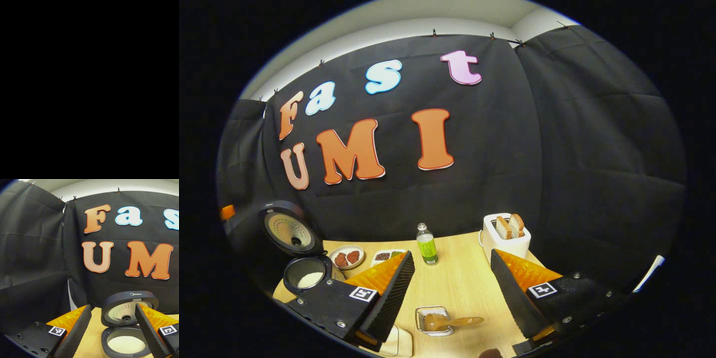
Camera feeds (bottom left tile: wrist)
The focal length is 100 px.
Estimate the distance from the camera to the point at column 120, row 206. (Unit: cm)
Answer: The camera is 68.3 cm from the point at column 120, row 206.
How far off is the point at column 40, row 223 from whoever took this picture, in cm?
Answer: Its depth is about 72.7 cm.
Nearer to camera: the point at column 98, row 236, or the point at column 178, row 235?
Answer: I'd say the point at column 178, row 235.
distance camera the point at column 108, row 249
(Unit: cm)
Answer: Depth: 79.3 cm.
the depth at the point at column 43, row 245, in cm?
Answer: Estimated at 80.6 cm.
